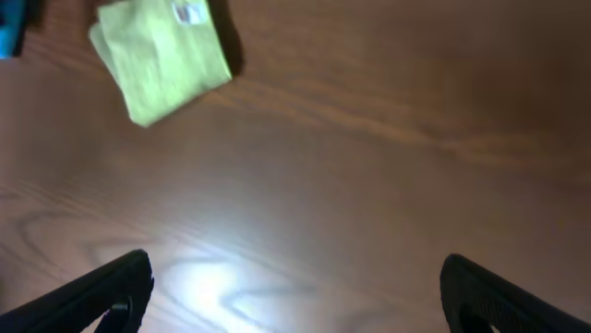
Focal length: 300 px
Tell me how to nudge the arm so it's aiming right at the small white tag.
11.8 centimeters to the left, 8.7 centimeters up.
What's the along-axis gap between the gripper tips and the small white tag?
30.9 centimeters.
Give the along-axis distance from the fingertip plane to the cloth at 154,41.
30.6 centimeters.
which direction should the robot hand go, and how much, to face the cloth at 154,41 straight on
16.5 centimeters to the left, 5.9 centimeters up.
